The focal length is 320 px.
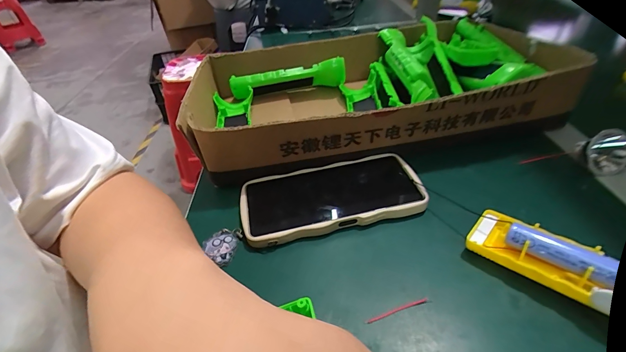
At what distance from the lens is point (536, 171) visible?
30.6cm

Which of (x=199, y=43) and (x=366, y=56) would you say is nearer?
(x=366, y=56)

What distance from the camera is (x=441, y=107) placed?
0.988 feet

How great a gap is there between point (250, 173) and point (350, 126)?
0.362 ft

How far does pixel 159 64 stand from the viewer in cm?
223.4

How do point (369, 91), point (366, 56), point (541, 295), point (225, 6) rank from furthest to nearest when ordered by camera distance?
point (225, 6)
point (366, 56)
point (369, 91)
point (541, 295)

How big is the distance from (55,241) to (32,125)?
0.077m

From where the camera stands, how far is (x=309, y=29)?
735 mm

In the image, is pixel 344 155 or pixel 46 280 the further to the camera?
pixel 344 155

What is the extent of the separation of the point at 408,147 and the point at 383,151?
1.04 inches

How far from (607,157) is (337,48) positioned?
1.131ft

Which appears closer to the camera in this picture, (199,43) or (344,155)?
(344,155)

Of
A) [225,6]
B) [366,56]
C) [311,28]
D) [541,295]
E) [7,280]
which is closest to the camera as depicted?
[7,280]

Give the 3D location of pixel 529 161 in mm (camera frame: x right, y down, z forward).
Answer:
(211, -14, 310)

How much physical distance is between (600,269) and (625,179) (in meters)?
0.167

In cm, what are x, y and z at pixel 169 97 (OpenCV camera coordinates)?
(-56.1, -30.7, 123.8)

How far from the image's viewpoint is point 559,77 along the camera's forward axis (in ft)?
1.023

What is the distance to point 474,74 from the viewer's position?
13.69 inches

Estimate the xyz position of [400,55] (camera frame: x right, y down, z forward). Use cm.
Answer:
(10.6, -14.6, 38.5)

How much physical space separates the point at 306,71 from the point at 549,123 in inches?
11.98

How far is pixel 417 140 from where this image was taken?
333 mm

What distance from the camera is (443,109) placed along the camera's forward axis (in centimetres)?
30.5

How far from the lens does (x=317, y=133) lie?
0.990 feet
